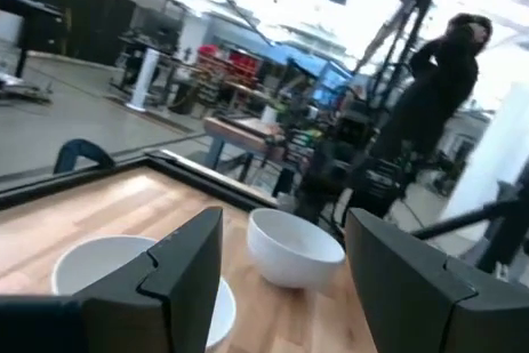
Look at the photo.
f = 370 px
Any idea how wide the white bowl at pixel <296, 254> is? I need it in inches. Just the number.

5.0

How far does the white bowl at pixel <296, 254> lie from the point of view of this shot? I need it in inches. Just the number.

18.7

